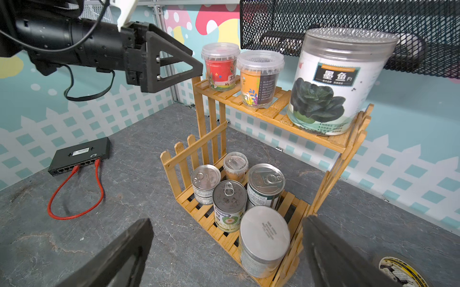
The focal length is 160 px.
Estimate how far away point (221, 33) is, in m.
0.570
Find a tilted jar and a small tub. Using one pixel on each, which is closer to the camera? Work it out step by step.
Tilted jar: pixel (263, 238), depth ≈ 27.1 cm
Small tub: pixel (235, 165), depth ≈ 43.9 cm
Compare the depths: 27.1 < 43.9
Answer: tilted jar
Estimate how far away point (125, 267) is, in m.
0.080
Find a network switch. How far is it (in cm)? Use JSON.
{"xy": [80, 155], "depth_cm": 55.0}
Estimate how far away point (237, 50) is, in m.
0.282
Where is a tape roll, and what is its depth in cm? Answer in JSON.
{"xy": [397, 271], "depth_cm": 32.4}
